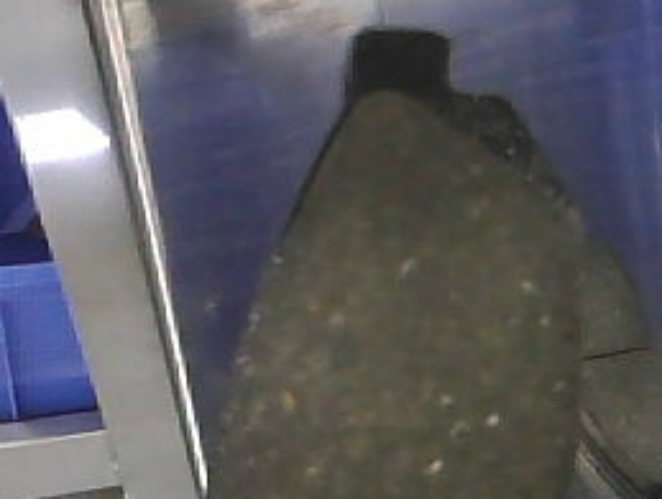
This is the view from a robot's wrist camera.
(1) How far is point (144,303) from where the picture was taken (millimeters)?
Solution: Point (144,303) sits about 663 millimetres away.
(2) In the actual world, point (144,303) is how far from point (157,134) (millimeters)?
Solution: About 199 millimetres apart.
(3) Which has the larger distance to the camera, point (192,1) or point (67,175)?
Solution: Point (67,175) is the more distant one.
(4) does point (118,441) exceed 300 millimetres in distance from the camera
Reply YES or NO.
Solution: YES.
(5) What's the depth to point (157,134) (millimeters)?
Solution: Maybe 480 millimetres.
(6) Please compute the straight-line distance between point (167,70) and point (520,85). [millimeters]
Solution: The distance is about 139 millimetres.
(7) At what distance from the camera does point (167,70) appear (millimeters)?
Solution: It's roughly 507 millimetres from the lens.
